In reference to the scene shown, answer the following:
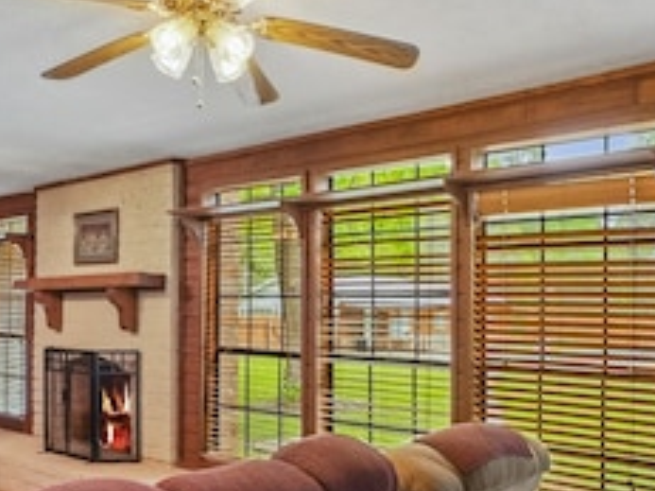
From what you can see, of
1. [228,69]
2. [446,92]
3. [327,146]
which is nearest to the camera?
[228,69]

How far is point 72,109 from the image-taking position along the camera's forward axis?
13.2 feet

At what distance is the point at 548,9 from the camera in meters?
2.77

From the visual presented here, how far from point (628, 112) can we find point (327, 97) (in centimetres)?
134

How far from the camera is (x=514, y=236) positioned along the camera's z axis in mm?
3606

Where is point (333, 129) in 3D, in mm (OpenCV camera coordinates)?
(26, -621, 4462)

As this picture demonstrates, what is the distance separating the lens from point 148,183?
17.9ft

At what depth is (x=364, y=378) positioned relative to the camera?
425 centimetres

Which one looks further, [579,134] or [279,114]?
[279,114]

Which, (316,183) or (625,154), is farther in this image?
(316,183)

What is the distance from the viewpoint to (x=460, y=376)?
376cm

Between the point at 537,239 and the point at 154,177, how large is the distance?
2846 mm

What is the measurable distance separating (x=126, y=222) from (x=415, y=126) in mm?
2415

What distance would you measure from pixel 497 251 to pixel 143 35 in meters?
2.01

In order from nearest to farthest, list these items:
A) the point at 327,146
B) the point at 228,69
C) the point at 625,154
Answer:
the point at 228,69 < the point at 625,154 < the point at 327,146

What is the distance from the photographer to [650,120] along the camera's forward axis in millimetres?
3319

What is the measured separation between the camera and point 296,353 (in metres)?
4.58

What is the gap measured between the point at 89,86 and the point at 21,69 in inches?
13.0

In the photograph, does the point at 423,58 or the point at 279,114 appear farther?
the point at 279,114

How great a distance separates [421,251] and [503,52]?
3.79ft

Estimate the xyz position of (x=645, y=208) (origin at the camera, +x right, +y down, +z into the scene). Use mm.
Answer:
(1270, -133, 3248)

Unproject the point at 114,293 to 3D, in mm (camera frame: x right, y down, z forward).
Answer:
(-1477, 352, 5445)

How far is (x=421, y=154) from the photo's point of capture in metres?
4.08
